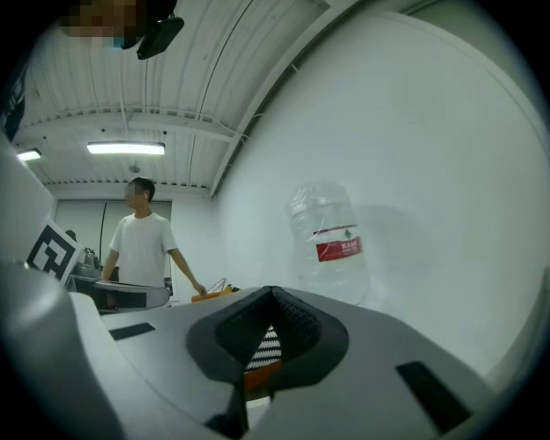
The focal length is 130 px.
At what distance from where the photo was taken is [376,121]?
45.1 centimetres

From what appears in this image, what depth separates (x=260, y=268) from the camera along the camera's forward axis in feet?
4.222

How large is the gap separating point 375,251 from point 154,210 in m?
3.877

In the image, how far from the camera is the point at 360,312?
60mm

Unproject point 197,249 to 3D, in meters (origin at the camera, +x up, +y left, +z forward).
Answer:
(-0.654, 1.682, 2.643)

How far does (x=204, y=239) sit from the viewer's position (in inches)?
109.16

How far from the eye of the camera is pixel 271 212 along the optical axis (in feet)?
3.785

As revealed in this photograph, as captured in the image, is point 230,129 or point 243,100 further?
point 230,129

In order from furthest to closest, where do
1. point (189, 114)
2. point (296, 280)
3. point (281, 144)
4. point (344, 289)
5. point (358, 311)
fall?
point (189, 114) → point (281, 144) → point (296, 280) → point (344, 289) → point (358, 311)

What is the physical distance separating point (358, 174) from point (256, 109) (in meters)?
1.443

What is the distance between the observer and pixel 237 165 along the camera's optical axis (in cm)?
195.7

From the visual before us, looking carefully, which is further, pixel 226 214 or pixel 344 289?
pixel 226 214

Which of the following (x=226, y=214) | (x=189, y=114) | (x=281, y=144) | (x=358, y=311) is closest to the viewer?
(x=358, y=311)

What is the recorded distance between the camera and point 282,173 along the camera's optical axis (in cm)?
104.0

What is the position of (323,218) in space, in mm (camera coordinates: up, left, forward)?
(6, -156, 419)

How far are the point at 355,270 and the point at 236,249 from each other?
5.590 ft

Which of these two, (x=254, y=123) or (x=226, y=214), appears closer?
(x=254, y=123)

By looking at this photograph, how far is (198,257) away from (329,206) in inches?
117.05

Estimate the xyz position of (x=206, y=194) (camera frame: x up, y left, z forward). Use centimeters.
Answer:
(64.0, 170.9, 309.9)

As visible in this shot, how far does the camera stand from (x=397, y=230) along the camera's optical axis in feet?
1.348

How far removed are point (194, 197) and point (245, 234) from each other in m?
2.216

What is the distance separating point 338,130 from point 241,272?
5.922 feet

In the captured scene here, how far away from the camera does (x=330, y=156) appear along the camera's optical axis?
68.1cm
